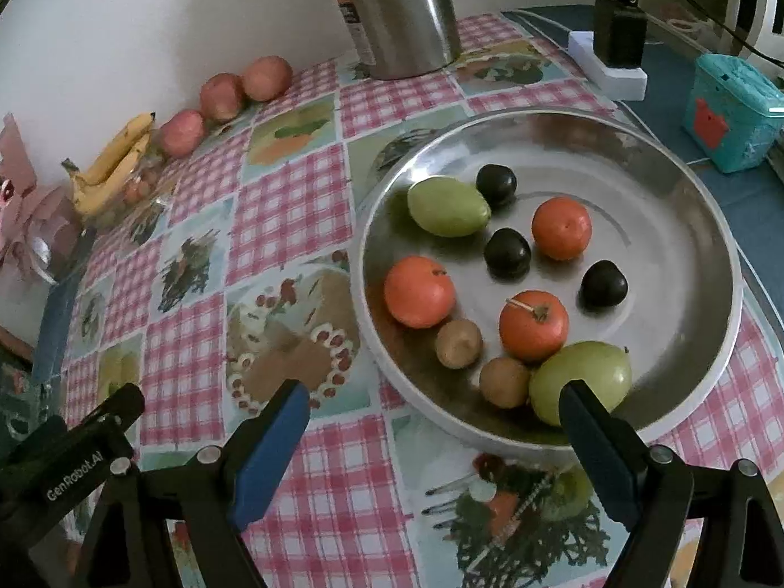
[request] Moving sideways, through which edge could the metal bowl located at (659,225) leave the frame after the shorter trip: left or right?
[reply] right
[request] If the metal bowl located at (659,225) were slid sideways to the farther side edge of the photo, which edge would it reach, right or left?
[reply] left
